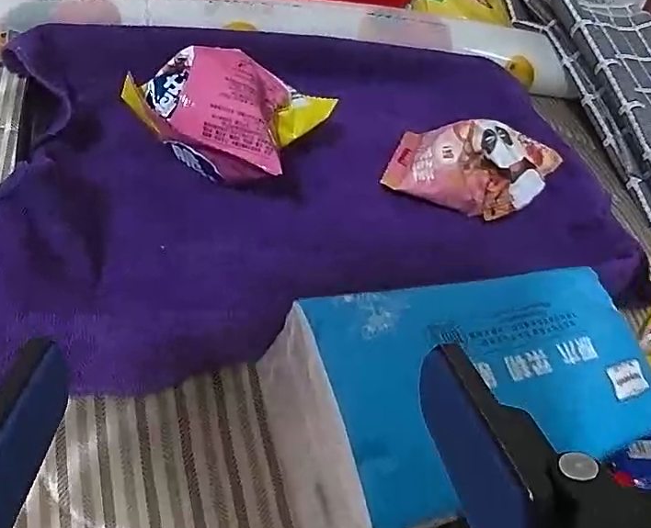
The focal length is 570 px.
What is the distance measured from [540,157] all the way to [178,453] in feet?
0.830

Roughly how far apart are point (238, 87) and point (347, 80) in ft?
0.467

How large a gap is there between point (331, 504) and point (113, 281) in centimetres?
13.0

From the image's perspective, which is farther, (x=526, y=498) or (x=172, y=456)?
(x=172, y=456)

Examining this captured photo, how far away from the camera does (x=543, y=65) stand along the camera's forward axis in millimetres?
455

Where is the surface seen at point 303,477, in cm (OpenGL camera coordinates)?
(-0.6, -7.7, -19.3)

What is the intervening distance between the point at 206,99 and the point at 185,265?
0.253 feet

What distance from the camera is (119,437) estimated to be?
7.73 inches

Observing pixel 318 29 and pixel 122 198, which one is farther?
pixel 318 29

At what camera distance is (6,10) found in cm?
27.0

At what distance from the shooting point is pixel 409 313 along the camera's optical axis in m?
0.199

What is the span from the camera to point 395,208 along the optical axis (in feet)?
1.035

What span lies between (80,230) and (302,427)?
124 millimetres

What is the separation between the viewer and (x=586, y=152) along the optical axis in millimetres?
450

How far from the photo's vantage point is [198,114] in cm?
24.7

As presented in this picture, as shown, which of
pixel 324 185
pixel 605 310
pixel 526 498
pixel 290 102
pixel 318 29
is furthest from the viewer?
pixel 318 29

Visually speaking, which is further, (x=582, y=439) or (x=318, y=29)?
(x=318, y=29)

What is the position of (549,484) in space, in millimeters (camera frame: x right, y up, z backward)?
(34, -33, -76)

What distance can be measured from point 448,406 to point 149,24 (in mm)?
295

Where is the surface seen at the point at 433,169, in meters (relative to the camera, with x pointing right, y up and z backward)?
(0.060, 0.051, -0.305)

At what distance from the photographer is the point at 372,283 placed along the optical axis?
0.909 ft

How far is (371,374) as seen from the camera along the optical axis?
179 mm

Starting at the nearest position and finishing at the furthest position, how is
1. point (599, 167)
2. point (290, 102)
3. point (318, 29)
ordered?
point (290, 102) < point (318, 29) < point (599, 167)
